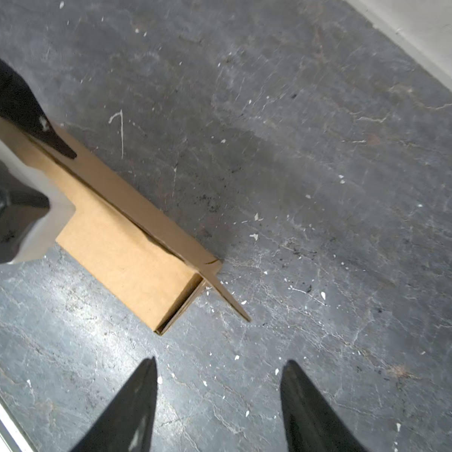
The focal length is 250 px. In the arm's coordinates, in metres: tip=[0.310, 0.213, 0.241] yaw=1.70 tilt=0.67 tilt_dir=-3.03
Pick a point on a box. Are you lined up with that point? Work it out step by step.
Box: pixel (151, 264)
Spot straight below the gripper: (215, 308)
Offset right in the picture ≈ -0.041 m
Offset up in the picture ≈ 0.041 m
Picture right, in the arm's axes = (cos(yaw), sin(yaw)) = (cos(1.70), sin(1.70)) = (-0.129, 0.992)
Picture up, in the arm's axes = (-sin(yaw), cos(yaw)) = (-0.992, -0.129)
Move = offset right × picture right + offset up × picture up = -0.041 × (-0.129, 0.992) + 0.041 × (-0.992, -0.129) = (-0.035, -0.046) m
New position = tip + move = (0.310, 0.213) + (-0.035, -0.046) = (0.275, 0.167) m
Distance to move = √((-0.035)² + (-0.046)²) = 0.058 m
Lined up (within 0.02 m)? 0.058 ≥ 0.02, so no
